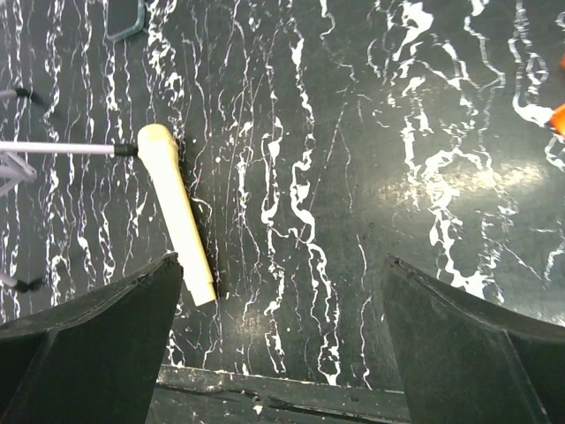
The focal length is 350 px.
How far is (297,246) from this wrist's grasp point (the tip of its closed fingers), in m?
0.23

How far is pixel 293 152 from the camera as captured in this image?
382mm

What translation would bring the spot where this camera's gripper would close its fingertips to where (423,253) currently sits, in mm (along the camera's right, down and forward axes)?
(129, 15, 165)

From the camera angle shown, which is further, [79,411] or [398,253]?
[398,253]

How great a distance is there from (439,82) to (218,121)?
9.99 inches

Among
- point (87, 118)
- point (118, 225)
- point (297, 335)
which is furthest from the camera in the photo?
point (87, 118)

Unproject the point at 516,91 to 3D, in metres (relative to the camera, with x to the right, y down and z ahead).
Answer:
(0.195, -0.104, 0.287)

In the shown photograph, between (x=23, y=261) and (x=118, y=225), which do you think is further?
(x=23, y=261)

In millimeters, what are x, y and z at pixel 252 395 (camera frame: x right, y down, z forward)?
(-35, 206, 395)

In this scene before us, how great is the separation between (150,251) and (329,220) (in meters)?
0.26

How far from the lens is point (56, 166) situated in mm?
599

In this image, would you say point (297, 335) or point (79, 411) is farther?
point (297, 335)

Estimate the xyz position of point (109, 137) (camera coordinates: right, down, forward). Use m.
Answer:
(-0.271, -0.121, 0.534)

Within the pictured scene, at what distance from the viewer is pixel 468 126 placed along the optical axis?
30.2cm

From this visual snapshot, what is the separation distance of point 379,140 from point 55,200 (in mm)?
554

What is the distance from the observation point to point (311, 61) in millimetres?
378

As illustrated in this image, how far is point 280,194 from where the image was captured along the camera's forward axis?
0.39 meters

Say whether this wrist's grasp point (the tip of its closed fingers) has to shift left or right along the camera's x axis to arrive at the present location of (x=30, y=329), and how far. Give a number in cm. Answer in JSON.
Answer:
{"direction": "left", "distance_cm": 5.1}

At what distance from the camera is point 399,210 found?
1.068ft

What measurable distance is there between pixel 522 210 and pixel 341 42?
0.24 metres

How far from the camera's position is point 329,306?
353 mm

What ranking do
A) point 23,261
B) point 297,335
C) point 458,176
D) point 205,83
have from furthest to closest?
point 23,261 → point 205,83 → point 297,335 → point 458,176

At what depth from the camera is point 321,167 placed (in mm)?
365

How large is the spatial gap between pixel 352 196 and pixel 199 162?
20.8cm

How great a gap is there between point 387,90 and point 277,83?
12.7 cm

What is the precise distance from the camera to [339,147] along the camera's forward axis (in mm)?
357

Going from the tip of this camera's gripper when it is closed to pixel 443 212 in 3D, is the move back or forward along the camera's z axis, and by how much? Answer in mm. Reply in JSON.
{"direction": "forward", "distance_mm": 159}
